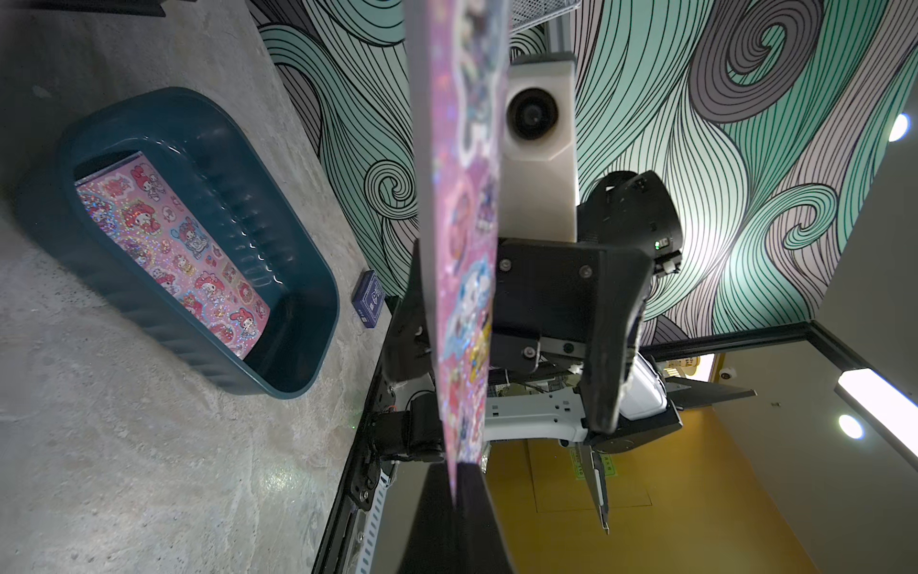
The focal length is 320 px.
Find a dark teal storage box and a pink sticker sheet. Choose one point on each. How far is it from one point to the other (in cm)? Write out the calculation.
Dark teal storage box: at (170, 124), depth ≈ 26.5 cm
Pink sticker sheet: at (135, 208), depth ≈ 24.7 cm
Gap across the image ≈ 7.0 cm
Depth gap = 26.5 − 24.7 = 1.8 cm
Total distance = √(gap across the image² + depth gap²) = √(7.0² + 1.8²) = 7.2 cm
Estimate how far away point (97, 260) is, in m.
0.194
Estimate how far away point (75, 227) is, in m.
0.179
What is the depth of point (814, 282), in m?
0.697
